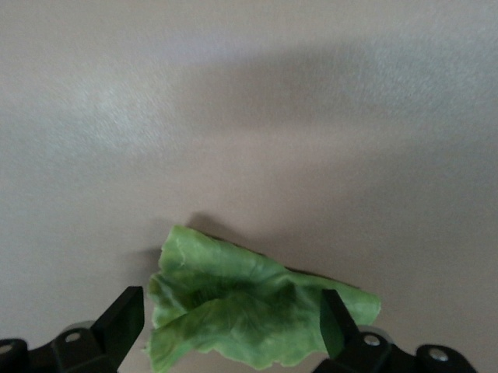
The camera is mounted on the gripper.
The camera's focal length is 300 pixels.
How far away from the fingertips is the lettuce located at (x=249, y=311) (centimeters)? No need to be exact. 2
